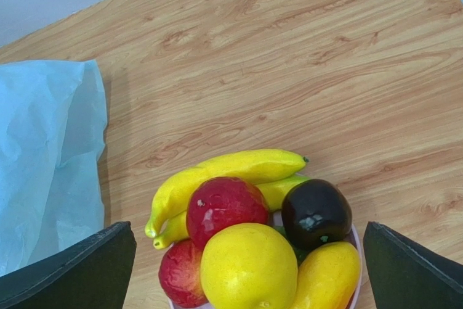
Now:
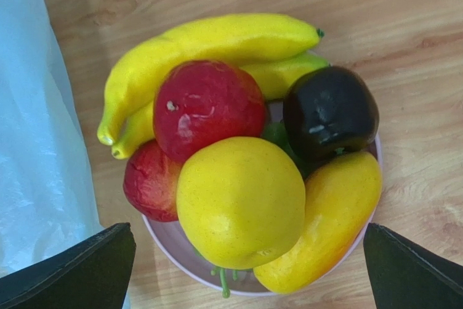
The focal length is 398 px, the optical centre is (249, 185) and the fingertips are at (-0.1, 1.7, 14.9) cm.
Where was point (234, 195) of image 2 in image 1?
[242, 254]
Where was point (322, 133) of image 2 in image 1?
[309, 222]
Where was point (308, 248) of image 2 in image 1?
out of view
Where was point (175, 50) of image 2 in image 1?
[204, 174]
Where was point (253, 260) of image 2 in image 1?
out of view
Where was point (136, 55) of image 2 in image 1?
[177, 177]
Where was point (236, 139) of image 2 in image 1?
[245, 223]
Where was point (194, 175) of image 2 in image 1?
[214, 245]
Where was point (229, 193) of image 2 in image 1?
[238, 253]
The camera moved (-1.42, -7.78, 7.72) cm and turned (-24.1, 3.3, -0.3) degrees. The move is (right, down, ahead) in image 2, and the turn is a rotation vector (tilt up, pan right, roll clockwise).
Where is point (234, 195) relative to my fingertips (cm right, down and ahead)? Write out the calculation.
Match in image 1: (242, 254)
Lens distortion: small
With the camera's turn undone = (242, 254) rotated by (24.1, -3.3, 0.3) degrees = (218, 84)
Shift in y = 84 - 195 = -111 px
Pixels from centre = 84 - 185 = -101 px
Depth = (focal length · move down - pixels from centre · move ahead) / shift = (398 · (-7.78) - (-101) · 7.72) / (-111) = (-3096.44 - (-779.72)) / (-111) = -2316.72 / (-111) = 20.9 cm
Right of the camera = (x - centre x) · depth / focal length = (234 - 249) · 20.9 / 398 = -0.8 cm
Down from the camera = (y - centre y) · depth / focal length = (195 - 185) · 20.9 / 398 = 0.5 cm
Offset = (right, down, depth) - fingertips = (-0.8, 0.5, 20.9) - (-0.1, 1.7, 14.9) = (-0.7, -1.2, 6.0) cm
Between the fingers? no
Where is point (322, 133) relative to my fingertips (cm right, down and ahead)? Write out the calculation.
Match in image 1: (309, 222)
Lens distortion: small
With the camera's turn undone = (309, 222) rotated by (24.1, -3.3, 0.3) degrees = (288, 50)
Shift in y = 50 - 133 = -83 px
Pixels from centre = 50 - 185 = -135 px
Depth = (focal length · move down - pixels from centre · move ahead) / shift = (398 · (-7.78) - (-135) · 7.72) / (-83) = (-3096.44 - (-1042.2)) / (-83) = -2054.24 / (-83) = 24.7 cm
Right of the camera = (x - centre x) · depth / focal length = (322 - 249) · 24.7 / 398 = 4.5 cm
Down from the camera = (y - centre y) · depth / focal length = (133 - 185) · 24.7 / 398 = -3.2 cm
Offset = (right, down, depth) - fingertips = (4.5, -3.2, 24.7) - (-0.1, 1.7, 14.9) = (4.6, -4.9, 9.8) cm
Between the fingers? no
